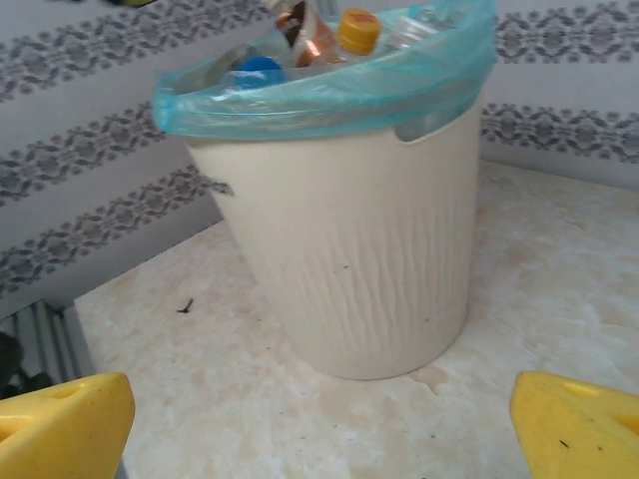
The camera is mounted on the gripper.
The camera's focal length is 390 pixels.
the point at (487, 42) z-depth:
25.6 centimeters
deeper of the point at (399, 81) and the point at (79, 41):
the point at (79, 41)
farther from viewpoint the point at (142, 332) vs the point at (295, 28):
the point at (142, 332)
true distance the point at (487, 42) to the point at (424, 198):
10.9 centimeters
the point at (424, 198) camera range:
28.0 centimeters
range to the point at (378, 424):
35.8 centimeters
measured distance the point at (399, 81) to the point at (295, 28):
14.6 centimeters
